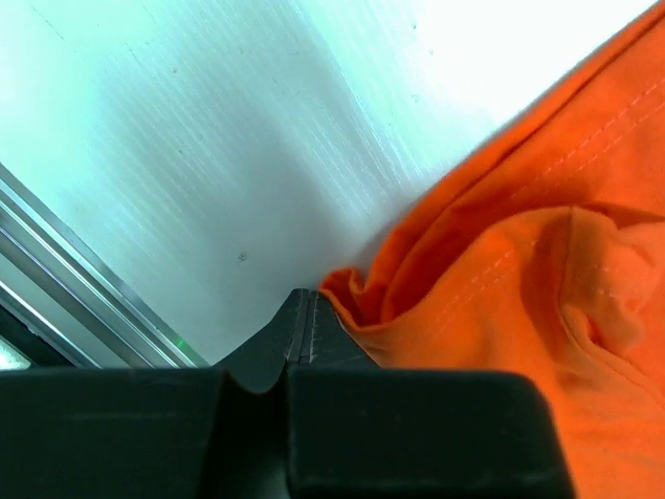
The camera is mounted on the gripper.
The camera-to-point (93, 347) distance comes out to 0.175 m.
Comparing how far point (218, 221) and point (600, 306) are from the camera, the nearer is point (600, 306).
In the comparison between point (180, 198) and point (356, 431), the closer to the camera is point (356, 431).
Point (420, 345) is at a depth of 0.133 m.
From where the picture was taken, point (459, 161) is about 0.122 m away.
